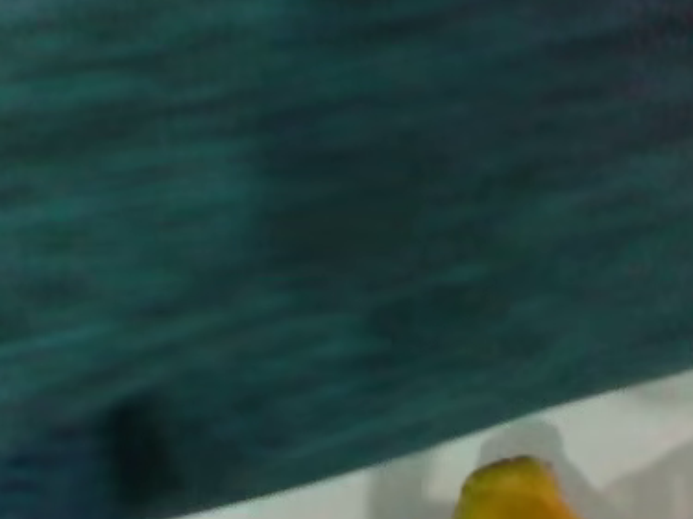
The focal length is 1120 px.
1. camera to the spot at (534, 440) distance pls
20.6 centimeters.
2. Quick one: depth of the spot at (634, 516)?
20.4 centimeters.
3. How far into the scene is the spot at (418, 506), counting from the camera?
20.6 centimeters.
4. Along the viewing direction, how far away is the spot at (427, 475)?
20.6 centimeters.
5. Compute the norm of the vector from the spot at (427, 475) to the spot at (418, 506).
0.6 centimeters.
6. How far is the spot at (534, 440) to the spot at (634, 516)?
2.2 centimeters.
